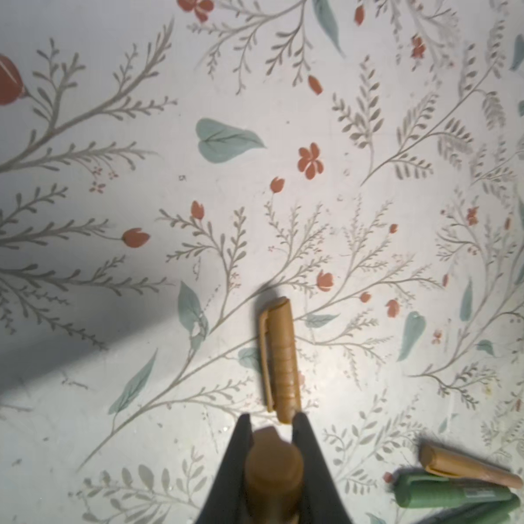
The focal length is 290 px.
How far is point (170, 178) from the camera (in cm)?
12.4
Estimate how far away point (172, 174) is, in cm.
12.4
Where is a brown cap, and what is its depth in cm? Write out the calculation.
Position in the image: (274, 468)
Opposite edges: (244, 475), (303, 475)
Size in pixels = 303 - 244 = 59 px
True size ≈ 1.3 cm
Distance = focal length × true size / size in pixels = 290 × 1.3 / 59 = 6.4 cm
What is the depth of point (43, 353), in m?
0.108
